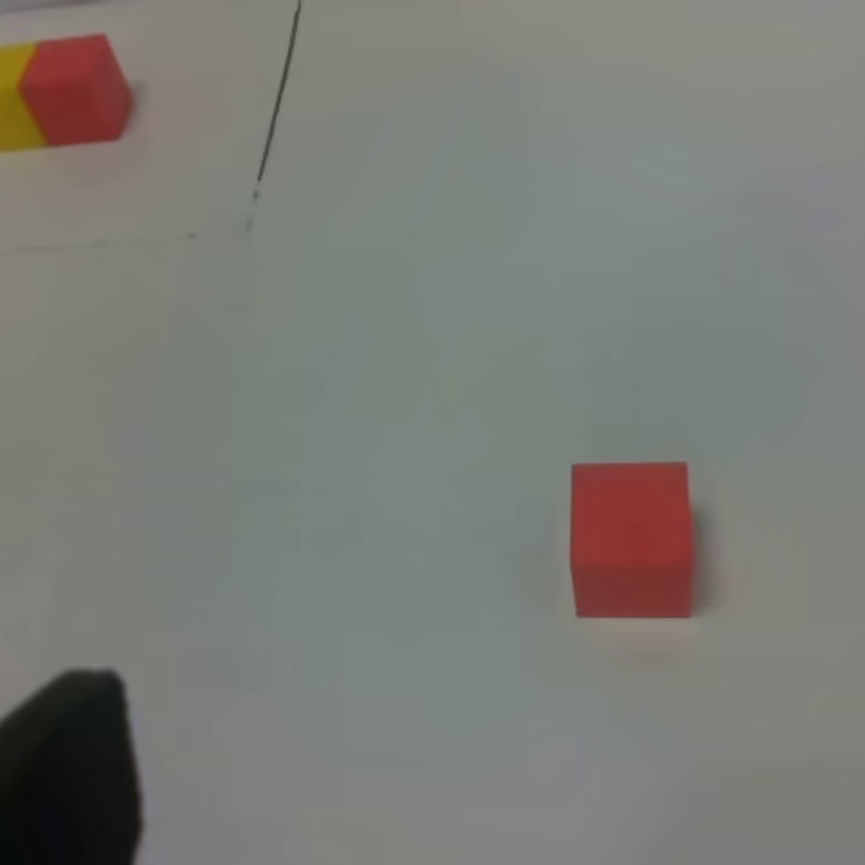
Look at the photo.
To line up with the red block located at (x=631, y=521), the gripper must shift right.
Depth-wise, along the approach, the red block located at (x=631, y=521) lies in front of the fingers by 230 mm.
